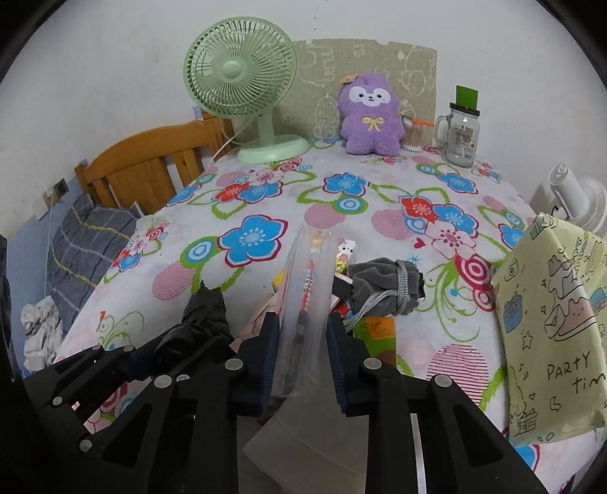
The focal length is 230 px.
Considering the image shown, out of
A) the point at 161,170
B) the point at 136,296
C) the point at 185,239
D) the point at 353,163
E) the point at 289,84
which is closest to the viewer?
the point at 136,296

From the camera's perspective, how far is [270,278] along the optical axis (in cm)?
22.7

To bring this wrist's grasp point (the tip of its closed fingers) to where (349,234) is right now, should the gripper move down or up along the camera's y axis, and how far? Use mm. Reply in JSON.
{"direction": "up", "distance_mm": 67}

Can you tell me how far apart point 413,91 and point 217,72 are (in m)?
0.464

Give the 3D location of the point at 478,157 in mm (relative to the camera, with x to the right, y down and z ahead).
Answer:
(494, -286, 465)

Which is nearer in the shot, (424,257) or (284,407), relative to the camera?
(284,407)

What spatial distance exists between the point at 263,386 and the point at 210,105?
1.569 ft

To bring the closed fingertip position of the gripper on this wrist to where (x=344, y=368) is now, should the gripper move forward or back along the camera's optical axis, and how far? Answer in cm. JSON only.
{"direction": "back", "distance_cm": 5.0}

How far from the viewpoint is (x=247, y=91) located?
1.089ft

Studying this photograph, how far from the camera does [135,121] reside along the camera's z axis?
1.898 ft

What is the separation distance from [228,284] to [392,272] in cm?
15.5

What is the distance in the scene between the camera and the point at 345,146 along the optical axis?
464mm

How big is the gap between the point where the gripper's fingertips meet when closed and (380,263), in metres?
0.088

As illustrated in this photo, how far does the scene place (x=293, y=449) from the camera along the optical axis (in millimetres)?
96

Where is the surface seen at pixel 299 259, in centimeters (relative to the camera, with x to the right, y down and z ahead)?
(-0.1, -0.1, 14.0)

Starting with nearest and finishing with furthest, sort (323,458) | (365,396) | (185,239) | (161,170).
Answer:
(365,396) < (323,458) < (185,239) < (161,170)

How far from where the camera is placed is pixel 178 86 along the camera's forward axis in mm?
495

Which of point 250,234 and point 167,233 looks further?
point 167,233

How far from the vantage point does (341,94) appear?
0.438 m

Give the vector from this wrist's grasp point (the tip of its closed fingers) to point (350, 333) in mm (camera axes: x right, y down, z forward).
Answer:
(33, 15, 27)

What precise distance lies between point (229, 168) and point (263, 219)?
25.2 cm

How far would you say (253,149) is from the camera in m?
0.487

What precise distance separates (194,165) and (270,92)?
43.3cm

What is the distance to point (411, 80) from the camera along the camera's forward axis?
1.341 feet

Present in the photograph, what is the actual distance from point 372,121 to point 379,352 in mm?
453

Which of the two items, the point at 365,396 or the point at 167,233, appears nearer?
the point at 365,396

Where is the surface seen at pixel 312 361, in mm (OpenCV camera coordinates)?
(6, 54, 118)
